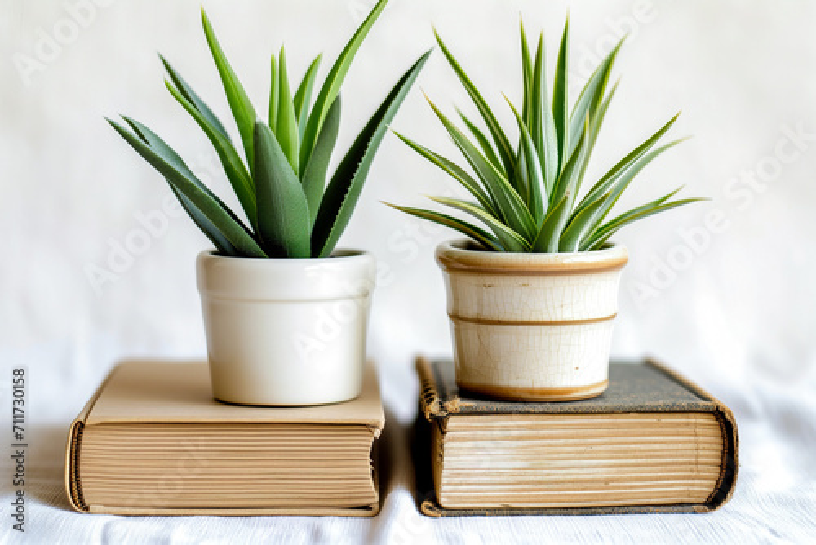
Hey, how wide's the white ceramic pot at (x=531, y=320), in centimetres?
Close to 8.6 cm.
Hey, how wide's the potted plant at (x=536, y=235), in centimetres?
Close to 15.6 cm.
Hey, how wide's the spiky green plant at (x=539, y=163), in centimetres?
Close to 15.2 cm.
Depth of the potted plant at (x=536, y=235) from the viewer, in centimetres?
Maybe 74.1 cm.
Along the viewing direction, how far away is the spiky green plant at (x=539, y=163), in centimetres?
Somewhere near 73.8 cm.
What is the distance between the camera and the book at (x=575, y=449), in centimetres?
The camera is 72.2 cm from the book at (x=575, y=449).
